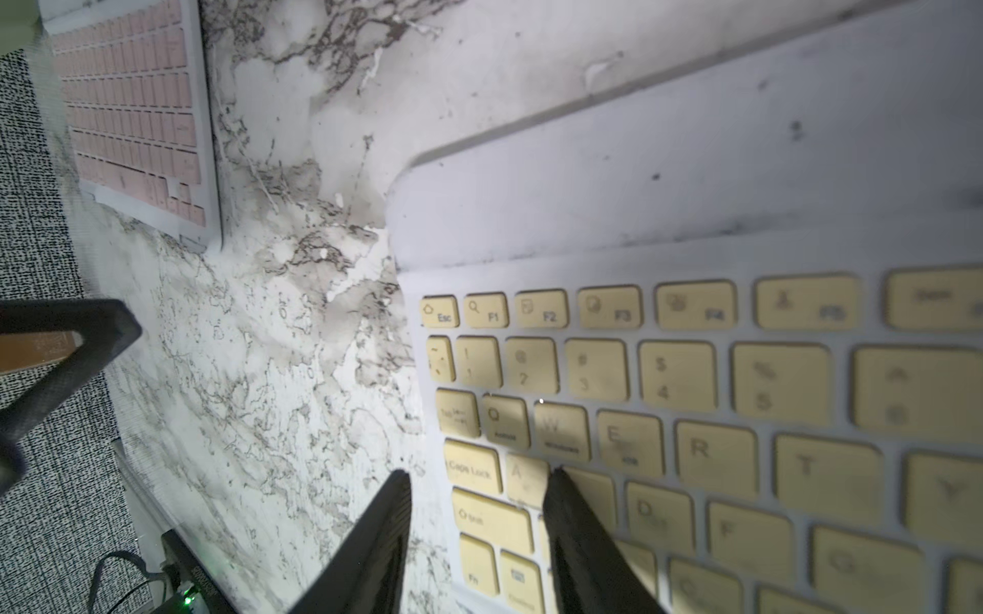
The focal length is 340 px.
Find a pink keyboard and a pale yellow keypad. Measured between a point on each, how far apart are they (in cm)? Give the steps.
Pink keyboard: pixel (121, 58), depth ≈ 20.7 cm
Pale yellow keypad: pixel (783, 376), depth ≈ 6.7 cm
Gap in the image plane ≈ 31.4 cm
Depth gap = 20.7 - 6.7 = 14.0 cm
Total distance = sqrt(gap in the image plane^2 + depth gap^2) = sqrt(31.4^2 + 14.0^2) = 34.4 cm
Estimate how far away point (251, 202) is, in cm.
16.8
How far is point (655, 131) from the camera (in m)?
0.07
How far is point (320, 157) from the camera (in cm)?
13.4
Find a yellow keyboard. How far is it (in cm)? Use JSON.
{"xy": [755, 416], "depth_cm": 7.0}
